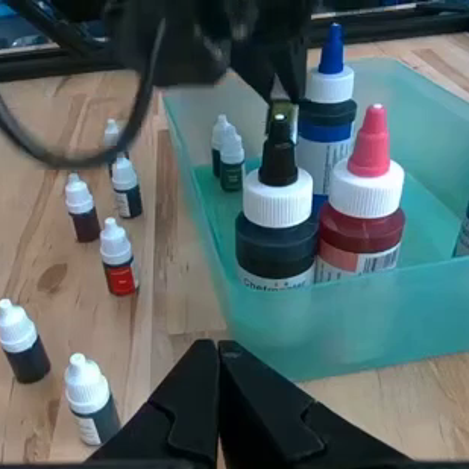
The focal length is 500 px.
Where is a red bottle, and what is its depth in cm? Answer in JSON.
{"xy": [363, 217], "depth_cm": 19.7}
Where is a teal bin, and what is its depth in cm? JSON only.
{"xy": [446, 304], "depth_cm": 20.8}
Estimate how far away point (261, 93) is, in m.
0.321
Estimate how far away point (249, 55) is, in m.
0.304
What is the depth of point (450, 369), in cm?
23.1
